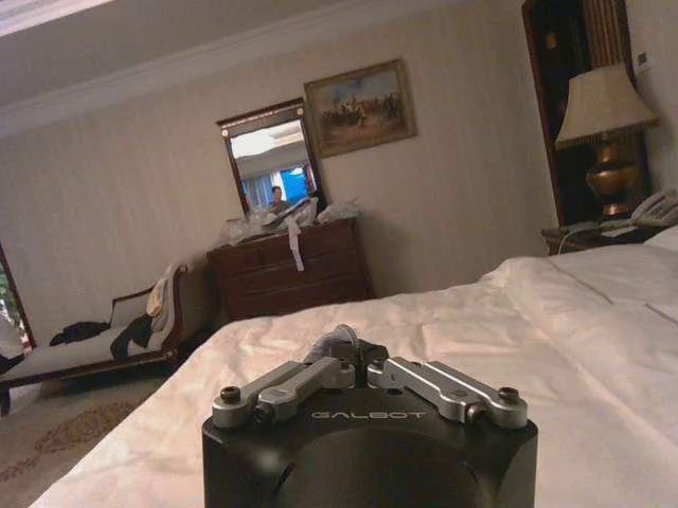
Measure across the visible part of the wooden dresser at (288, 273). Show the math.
Real size ≈ 113.3 cm
Opposite edges: (221, 288), (363, 257)
Size in pixels = sqrt((363 - 221)^2 + (288 - 257)^2) = 145 px
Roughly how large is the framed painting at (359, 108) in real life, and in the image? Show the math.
Real size ≈ 83.0 cm
Opposite edges: (311, 120), (410, 96)
Size in pixels = sqrt((410 - 311)^2 + (120 - 96)^2) = 102 px
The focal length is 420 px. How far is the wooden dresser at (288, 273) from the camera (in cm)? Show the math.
Depth = focal length * real size / size in pixels = 420 * 113.3 / 145 = 328.2 cm
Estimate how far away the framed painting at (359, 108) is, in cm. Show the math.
Depth = focal length * real size / size in pixels = 420 * 83.0 / 102 = 341.8 cm
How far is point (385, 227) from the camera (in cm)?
354.5
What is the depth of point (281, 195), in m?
3.538
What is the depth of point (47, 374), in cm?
320.6
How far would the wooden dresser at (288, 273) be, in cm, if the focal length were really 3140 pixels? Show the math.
Depth = focal length * real size / size in pixels = 3140 * 113.3 / 145 = 2453.5 cm
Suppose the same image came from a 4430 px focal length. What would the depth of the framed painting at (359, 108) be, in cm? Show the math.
Depth = focal length * real size / size in pixels = 4430 * 83.0 / 102 = 3604.8 cm
